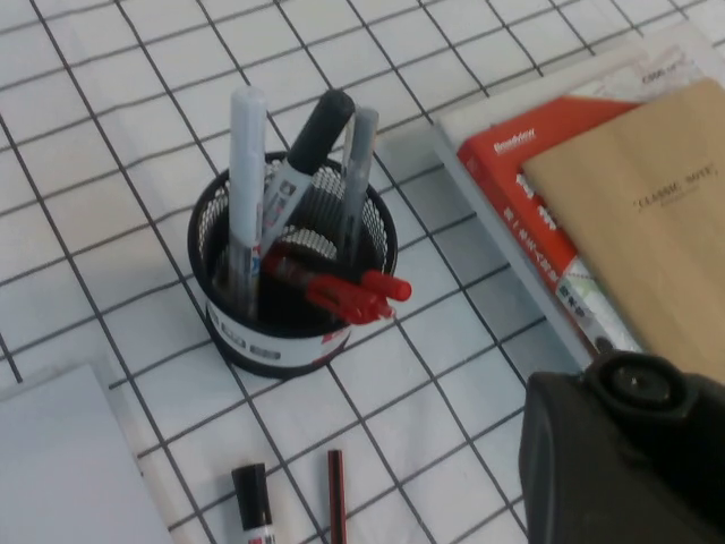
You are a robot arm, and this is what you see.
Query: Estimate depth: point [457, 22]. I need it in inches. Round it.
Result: 19 inches
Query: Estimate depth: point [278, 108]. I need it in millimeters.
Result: 435 millimeters
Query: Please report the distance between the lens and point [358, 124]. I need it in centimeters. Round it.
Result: 28 centimeters
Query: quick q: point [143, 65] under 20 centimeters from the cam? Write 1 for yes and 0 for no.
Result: 0
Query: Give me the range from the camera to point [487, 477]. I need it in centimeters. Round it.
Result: 37 centimeters
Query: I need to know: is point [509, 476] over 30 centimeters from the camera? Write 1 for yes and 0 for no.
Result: 1
